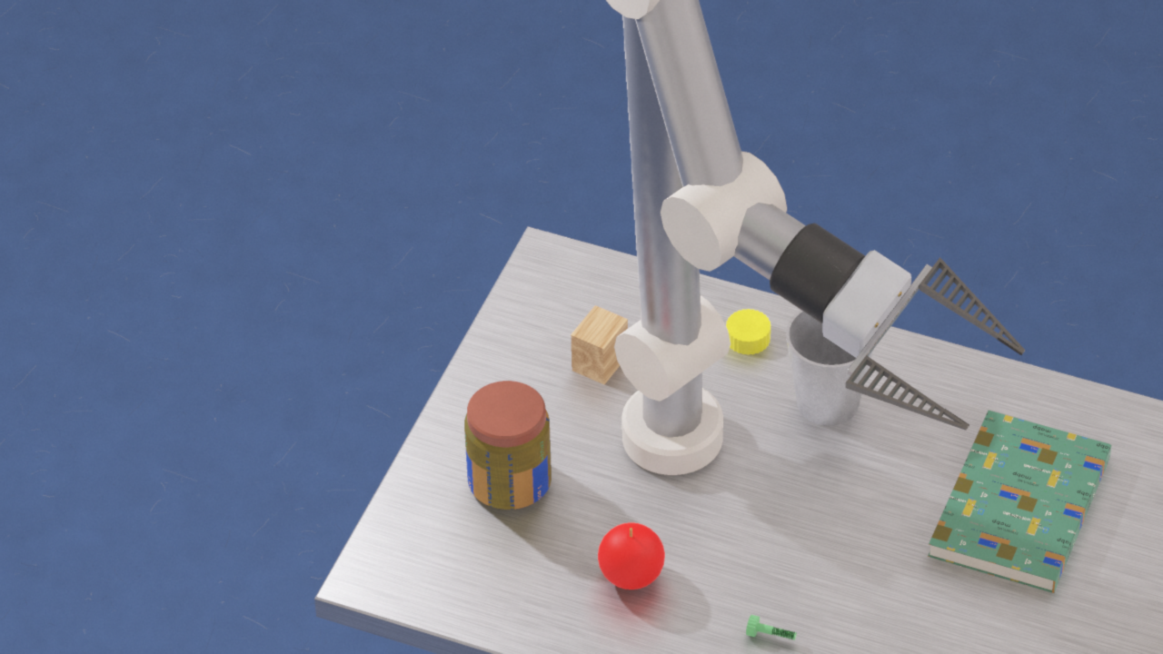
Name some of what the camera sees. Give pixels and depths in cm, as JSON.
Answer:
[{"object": "bolt", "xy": [767, 629], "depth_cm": 358.3}, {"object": "book", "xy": [1019, 500], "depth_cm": 367.5}]

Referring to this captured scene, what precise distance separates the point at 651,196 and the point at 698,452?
321 millimetres

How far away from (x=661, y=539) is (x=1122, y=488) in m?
0.437

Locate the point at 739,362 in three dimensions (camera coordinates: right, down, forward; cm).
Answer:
(15.3, 3.5, 382.5)

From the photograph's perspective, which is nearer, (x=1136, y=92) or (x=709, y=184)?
(x=709, y=184)

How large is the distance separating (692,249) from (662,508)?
0.420 metres

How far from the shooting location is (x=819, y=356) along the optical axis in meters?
3.783

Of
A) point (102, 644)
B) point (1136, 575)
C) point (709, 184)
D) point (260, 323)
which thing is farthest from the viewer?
point (260, 323)

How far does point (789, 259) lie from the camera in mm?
3309

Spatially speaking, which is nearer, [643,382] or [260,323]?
[643,382]

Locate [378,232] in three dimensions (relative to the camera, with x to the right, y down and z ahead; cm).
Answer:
(-26.6, -12.5, 517.4)

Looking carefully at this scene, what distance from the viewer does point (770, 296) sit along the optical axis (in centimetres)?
388.5

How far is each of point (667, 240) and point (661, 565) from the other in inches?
12.09

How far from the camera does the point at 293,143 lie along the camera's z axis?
529.0 centimetres

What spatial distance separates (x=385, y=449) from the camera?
4914 millimetres

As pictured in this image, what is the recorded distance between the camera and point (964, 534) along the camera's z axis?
3.648 meters

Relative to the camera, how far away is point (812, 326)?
375.7 cm

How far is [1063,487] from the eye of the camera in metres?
3.685
